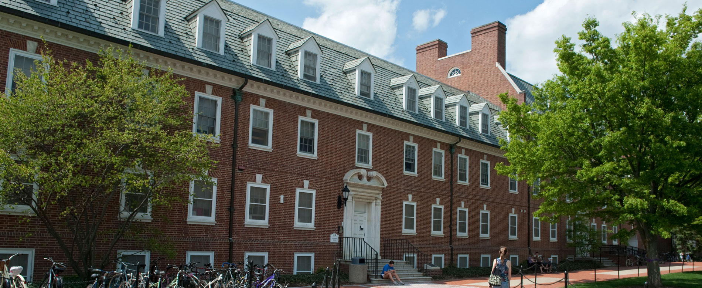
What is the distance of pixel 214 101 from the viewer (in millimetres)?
18734

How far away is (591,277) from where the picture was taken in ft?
87.4

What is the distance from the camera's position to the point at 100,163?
1429 centimetres

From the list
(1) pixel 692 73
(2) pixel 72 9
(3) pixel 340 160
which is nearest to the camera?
(2) pixel 72 9

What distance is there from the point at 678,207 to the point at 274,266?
42.5 feet

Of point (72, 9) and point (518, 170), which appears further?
point (518, 170)

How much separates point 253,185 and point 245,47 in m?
4.98

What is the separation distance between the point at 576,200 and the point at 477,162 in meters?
7.39

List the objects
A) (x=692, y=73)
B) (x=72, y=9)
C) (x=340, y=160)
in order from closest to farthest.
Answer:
(x=72, y=9) < (x=692, y=73) < (x=340, y=160)

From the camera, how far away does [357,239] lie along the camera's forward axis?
74.9ft

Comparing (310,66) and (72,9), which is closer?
(72,9)

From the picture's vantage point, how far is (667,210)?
63.4ft

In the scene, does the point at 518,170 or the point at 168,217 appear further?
the point at 518,170

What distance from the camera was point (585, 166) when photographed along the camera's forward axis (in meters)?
19.0

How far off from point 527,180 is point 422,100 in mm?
8194

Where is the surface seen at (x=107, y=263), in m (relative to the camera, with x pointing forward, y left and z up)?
(14.54, 6.17, -3.01)

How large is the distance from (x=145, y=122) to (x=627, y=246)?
37.6 m

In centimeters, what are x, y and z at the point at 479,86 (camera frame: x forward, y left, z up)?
(4072, -908, 409)

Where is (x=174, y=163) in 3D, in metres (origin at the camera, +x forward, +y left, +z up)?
(14.72, 4.52, -0.51)

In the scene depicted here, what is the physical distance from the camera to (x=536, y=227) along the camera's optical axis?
3469cm

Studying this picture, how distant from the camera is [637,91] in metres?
18.6

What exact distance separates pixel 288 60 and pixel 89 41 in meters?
7.58

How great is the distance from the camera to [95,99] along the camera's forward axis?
13.8 metres
